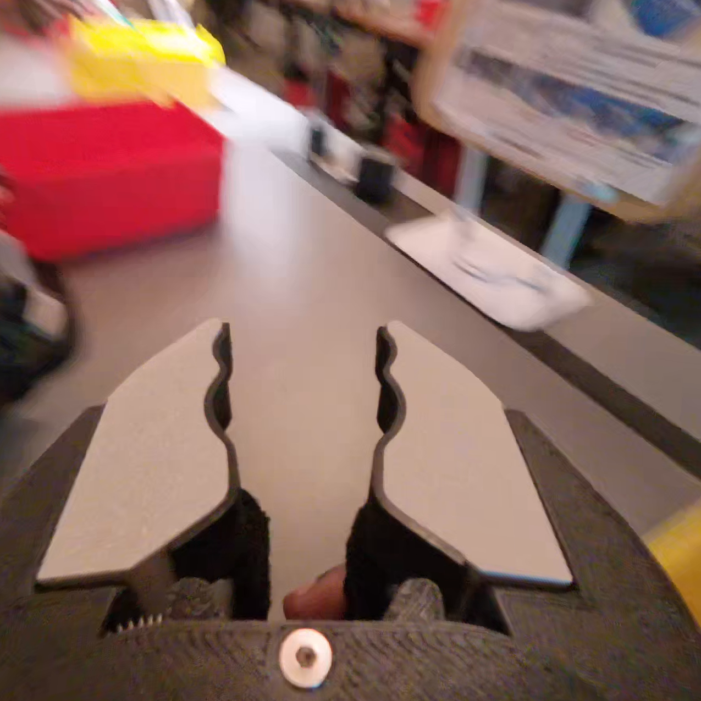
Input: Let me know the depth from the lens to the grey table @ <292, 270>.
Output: 55.5 cm
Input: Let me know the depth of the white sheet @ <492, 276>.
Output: 60.3 cm
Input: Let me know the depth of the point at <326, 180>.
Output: 75.9 cm
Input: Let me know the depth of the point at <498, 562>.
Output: 6.7 cm
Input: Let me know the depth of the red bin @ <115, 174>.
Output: 47.4 cm
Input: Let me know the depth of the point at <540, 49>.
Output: 47.2 cm
